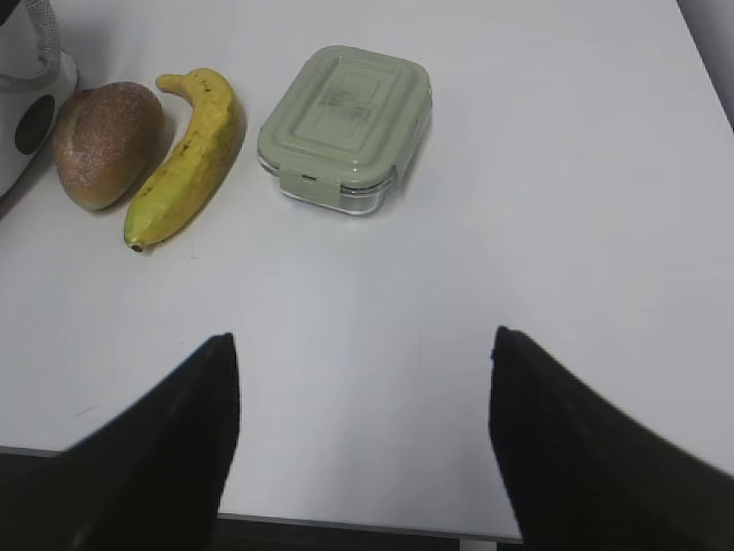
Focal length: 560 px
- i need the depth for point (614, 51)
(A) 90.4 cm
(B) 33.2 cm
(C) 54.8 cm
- (C)
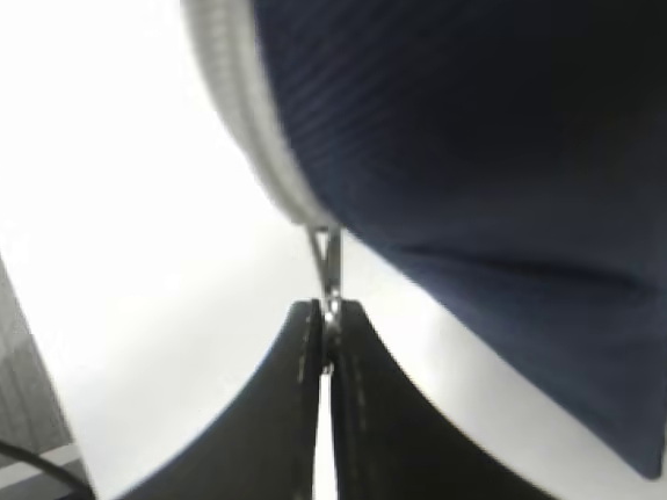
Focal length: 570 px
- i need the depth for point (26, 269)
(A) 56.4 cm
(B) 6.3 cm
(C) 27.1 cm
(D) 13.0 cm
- (C)
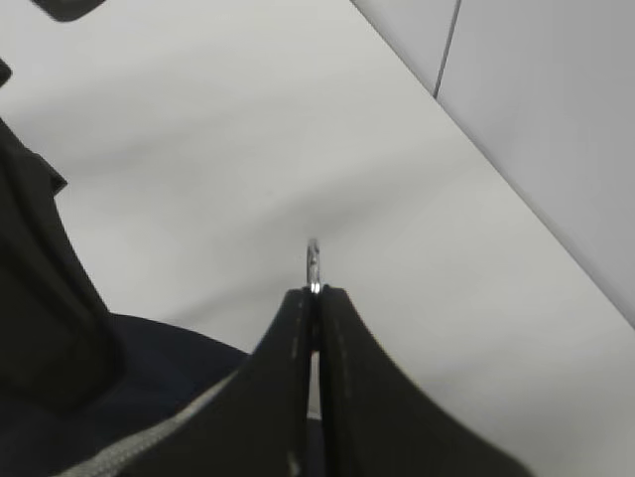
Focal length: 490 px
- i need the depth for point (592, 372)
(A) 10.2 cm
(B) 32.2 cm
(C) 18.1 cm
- (B)
